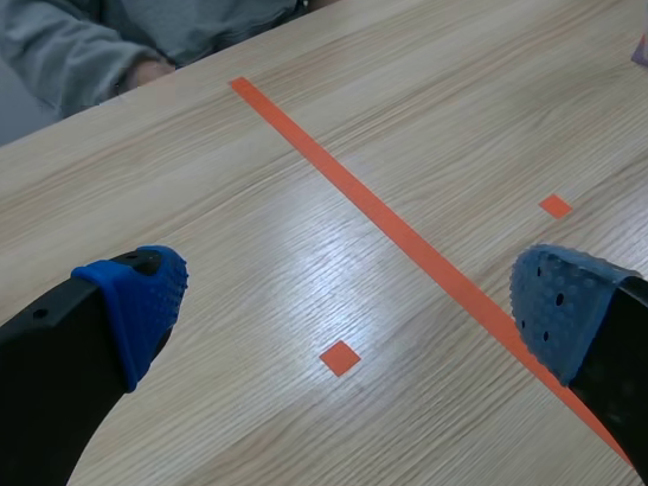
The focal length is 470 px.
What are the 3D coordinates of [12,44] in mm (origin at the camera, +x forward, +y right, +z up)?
(565, -387, 247)

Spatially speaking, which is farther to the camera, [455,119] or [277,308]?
[455,119]

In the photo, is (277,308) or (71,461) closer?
(71,461)

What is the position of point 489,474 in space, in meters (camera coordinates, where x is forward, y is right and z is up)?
(0.269, 0.096, -0.135)

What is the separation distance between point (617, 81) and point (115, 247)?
19.62 inches

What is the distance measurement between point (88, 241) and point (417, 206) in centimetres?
28.2

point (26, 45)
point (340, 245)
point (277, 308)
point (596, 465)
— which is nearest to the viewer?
point (596, 465)

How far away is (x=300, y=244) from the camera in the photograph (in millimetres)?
376

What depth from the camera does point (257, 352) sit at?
1.064 feet

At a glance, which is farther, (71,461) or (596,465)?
(596,465)

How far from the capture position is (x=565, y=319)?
0.096 metres

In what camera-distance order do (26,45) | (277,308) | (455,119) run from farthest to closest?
(26,45) → (455,119) → (277,308)

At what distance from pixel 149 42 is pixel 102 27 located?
6.1 cm

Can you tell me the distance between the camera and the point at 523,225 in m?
0.370

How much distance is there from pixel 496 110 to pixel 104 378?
0.445 m

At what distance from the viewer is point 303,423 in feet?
0.966

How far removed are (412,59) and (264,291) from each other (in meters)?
0.315

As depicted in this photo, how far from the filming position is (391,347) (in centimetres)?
31.9

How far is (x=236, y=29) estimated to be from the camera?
631 millimetres

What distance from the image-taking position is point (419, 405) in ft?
0.968

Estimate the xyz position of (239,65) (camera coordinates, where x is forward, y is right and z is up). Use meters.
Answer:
(0.528, -0.096, 0.202)

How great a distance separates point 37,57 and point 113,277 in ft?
2.073

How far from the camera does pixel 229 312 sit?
0.345m
